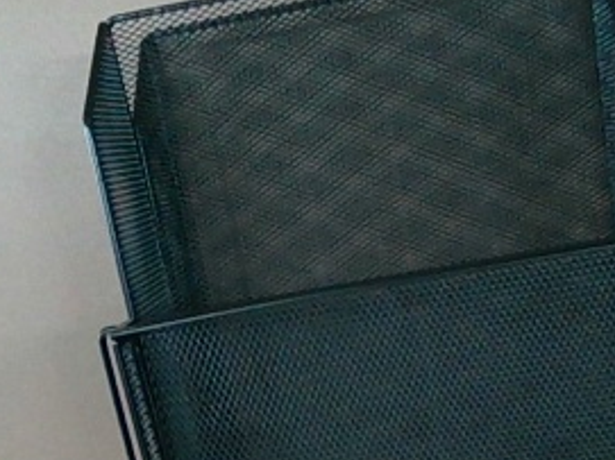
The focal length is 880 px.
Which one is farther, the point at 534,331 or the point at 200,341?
the point at 534,331

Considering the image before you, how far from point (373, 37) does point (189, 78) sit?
102 mm

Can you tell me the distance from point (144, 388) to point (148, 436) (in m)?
0.02

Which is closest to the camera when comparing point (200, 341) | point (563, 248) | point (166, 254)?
point (563, 248)

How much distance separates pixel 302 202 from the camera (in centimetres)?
50.1

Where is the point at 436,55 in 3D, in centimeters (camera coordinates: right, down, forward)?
(7.0, -9.3, 48.7)

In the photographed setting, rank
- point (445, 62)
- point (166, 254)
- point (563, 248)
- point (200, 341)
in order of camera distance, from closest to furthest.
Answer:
point (563, 248) < point (200, 341) < point (166, 254) < point (445, 62)

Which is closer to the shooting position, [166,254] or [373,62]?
[166,254]

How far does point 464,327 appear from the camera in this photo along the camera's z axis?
49.5 cm

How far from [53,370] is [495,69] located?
0.31m

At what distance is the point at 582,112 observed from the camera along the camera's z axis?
485mm

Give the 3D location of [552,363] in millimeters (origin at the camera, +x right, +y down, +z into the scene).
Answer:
(140, 76, 491)

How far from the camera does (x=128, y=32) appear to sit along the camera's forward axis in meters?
0.44

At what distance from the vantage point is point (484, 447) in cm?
49.7

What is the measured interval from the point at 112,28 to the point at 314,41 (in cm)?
11.2

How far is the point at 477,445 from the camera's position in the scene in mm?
498

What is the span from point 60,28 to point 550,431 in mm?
355

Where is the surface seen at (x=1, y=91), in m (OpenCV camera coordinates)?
(-0.170, -0.075, 0.507)

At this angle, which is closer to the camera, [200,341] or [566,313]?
[200,341]

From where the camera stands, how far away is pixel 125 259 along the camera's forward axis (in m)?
0.39

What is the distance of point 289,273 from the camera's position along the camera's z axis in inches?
19.90

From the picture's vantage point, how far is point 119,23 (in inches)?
17.13

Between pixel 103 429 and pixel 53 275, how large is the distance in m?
0.10
